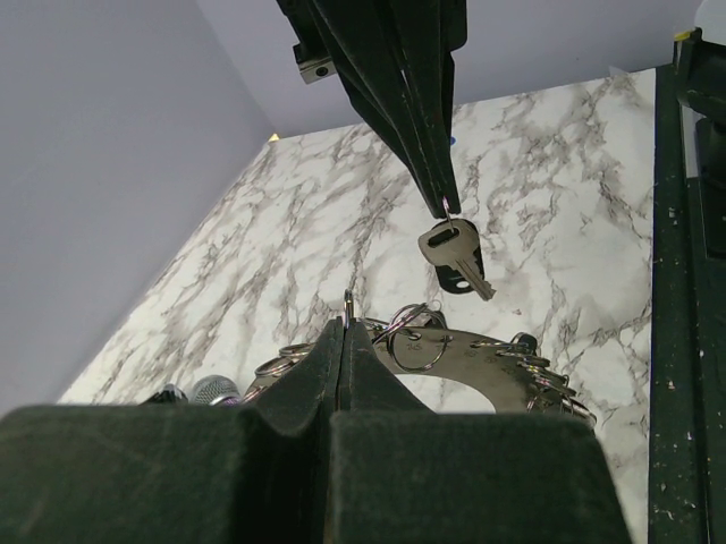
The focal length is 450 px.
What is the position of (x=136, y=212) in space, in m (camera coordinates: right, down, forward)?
(-0.380, -0.107, 0.730)

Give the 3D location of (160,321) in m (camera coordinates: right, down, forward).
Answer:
(-0.306, 0.066, 0.658)

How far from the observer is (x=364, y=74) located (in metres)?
0.157

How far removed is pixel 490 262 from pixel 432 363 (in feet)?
1.111

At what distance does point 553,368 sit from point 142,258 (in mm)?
657

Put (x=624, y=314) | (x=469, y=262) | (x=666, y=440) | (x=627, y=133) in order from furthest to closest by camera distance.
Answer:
(x=627, y=133), (x=624, y=314), (x=666, y=440), (x=469, y=262)

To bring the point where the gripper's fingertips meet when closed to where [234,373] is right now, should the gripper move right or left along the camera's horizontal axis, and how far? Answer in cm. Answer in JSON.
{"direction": "left", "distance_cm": 14.8}

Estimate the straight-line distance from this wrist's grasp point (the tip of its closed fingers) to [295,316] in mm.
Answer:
403

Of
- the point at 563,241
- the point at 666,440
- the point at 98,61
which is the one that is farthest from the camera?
the point at 98,61

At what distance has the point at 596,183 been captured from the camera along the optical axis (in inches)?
19.23

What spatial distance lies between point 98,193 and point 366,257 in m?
0.441

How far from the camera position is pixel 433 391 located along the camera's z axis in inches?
15.70

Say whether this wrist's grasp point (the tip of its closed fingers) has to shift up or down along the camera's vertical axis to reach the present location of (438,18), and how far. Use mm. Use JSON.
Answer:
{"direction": "up", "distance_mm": 107}

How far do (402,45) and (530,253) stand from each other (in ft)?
1.148

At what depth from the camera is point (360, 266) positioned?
1.821 feet

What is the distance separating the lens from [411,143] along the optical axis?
0.554ft

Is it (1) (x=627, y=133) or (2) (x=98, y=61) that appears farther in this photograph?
(2) (x=98, y=61)

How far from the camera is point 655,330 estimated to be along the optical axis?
36.3 centimetres

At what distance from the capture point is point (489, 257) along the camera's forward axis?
0.479m

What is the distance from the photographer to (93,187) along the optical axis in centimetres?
66.9

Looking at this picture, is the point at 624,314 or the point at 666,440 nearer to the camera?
the point at 666,440

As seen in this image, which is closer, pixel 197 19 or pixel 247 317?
pixel 247 317

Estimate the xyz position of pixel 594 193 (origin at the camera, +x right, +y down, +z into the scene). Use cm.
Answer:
(24.9, -9.2, 48.0)

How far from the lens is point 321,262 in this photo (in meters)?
0.595

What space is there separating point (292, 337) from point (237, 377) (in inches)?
3.05

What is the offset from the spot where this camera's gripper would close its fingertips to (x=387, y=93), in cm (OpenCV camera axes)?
(1.4, -8.5, 1.1)

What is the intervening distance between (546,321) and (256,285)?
1.265 ft
